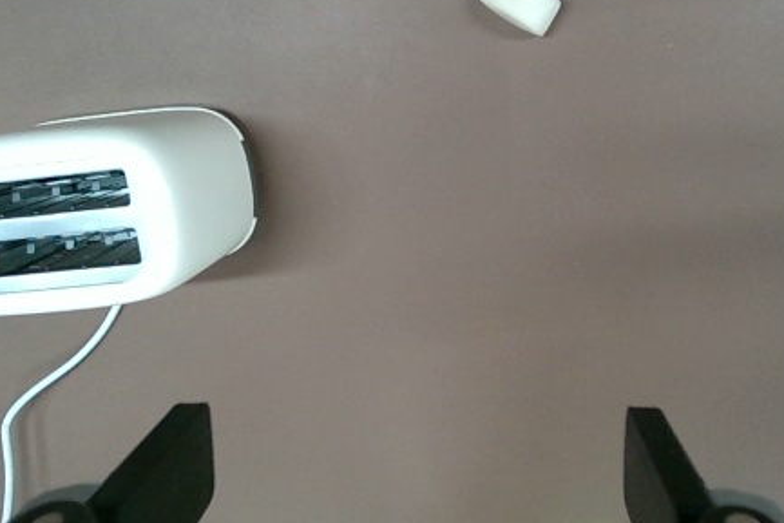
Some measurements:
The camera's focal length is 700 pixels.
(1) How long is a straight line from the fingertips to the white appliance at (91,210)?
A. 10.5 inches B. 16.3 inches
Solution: B.
